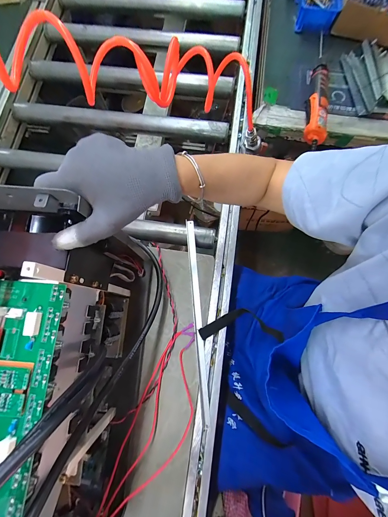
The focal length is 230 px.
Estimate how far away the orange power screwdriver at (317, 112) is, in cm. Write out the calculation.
Edge pixels: (321, 64), (312, 150)
Real span across the line of sight ≈ 20.0 cm
Apparent span = √((321 - 312)² + (150 - 64)²) = 86 px
Distance = focal length × real span / apparent span = 230 × 20.0 / 86 = 53.5 cm
